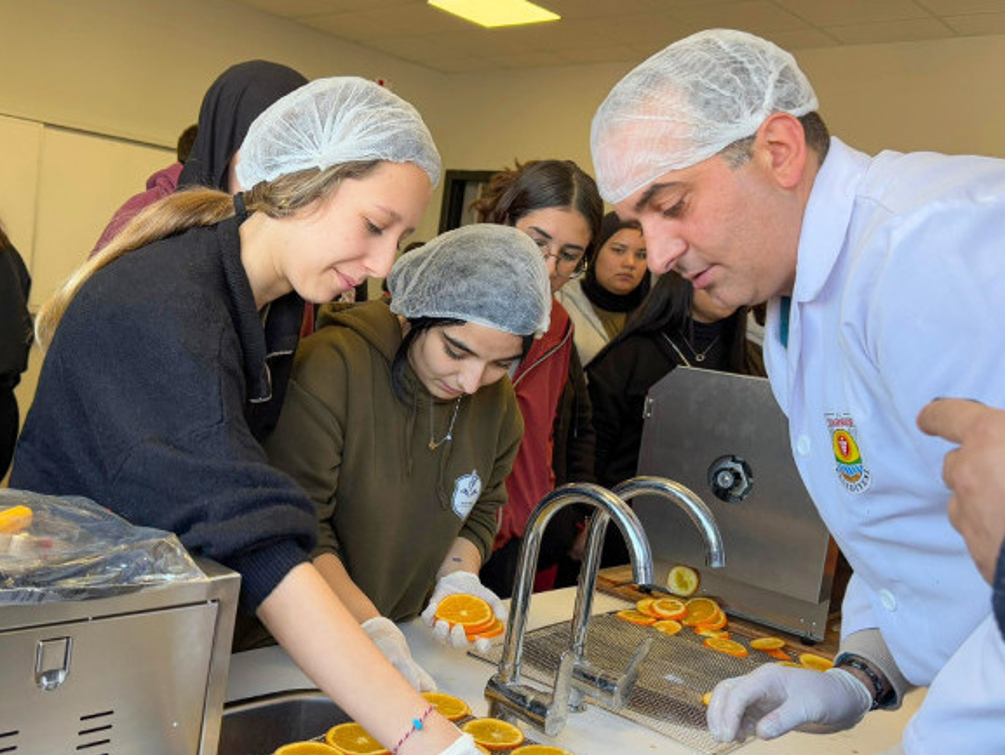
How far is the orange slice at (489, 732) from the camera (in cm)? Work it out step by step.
Edge pixels: (461, 725), (524, 741)
True span ≈ 8.6 cm
Apparent span = √((524 - 461)² + (741 - 725)²) = 65 px
Focal length ≈ 1010 px
Depth = focal length · true span / apparent span = 1010 · 8.6 / 65 = 133.6 cm
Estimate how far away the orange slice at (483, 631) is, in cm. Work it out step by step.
Edge pixels: (464, 635), (505, 625)
True span ≈ 6.8 cm
Apparent span = √((505 - 464)² + (635 - 625)²) = 42 px
Depth = focal length · true span / apparent span = 1010 · 6.8 / 42 = 163.5 cm
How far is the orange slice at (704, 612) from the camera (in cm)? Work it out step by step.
Edge pixels: (681, 620), (727, 620)
True span ≈ 9.2 cm
Apparent span = 727 - 681 = 46 px
Depth = focal length · true span / apparent span = 1010 · 9.2 / 46 = 202.0 cm
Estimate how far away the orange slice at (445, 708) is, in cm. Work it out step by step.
Edge pixels: (426, 692), (469, 718)
True span ≈ 7.0 cm
Apparent span = √((469 - 426)² + (718 - 692)²) = 50 px
Depth = focal length · true span / apparent span = 1010 · 7.0 / 50 = 141.4 cm
